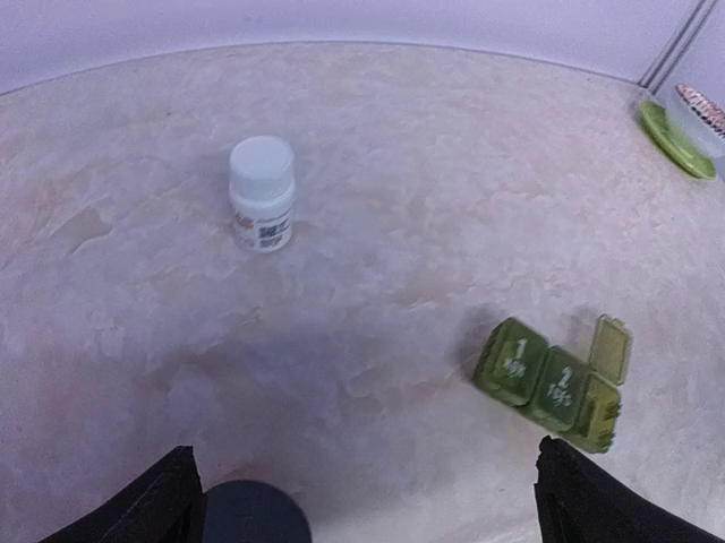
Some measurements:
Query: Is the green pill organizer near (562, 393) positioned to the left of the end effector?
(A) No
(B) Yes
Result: A
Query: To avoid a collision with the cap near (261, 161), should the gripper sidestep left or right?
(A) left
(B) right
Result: B
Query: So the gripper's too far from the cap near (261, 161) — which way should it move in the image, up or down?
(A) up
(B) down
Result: A
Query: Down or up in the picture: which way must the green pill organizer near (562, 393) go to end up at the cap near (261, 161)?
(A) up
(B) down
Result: A
